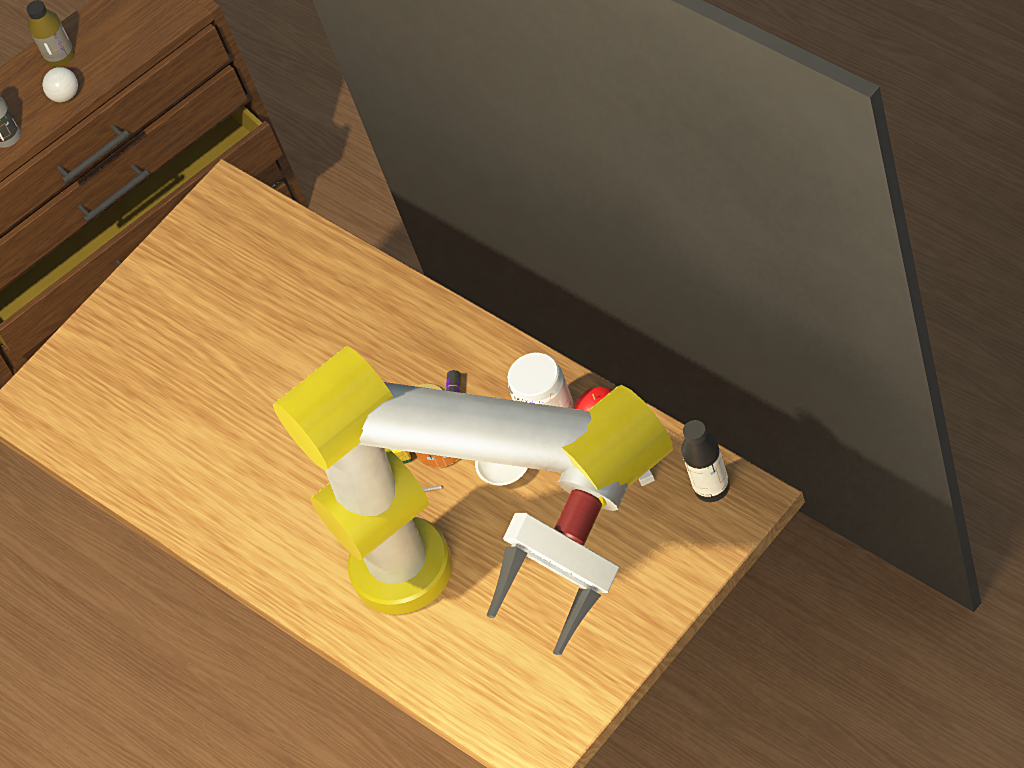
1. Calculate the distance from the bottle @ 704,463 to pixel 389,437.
50 centimetres
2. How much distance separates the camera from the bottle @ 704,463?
431 centimetres
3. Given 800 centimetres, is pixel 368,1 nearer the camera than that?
yes
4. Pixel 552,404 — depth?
443 centimetres
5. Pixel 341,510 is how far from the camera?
423 centimetres
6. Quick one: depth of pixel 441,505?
449 centimetres
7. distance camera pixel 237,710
521 centimetres
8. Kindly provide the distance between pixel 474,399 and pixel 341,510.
29 centimetres
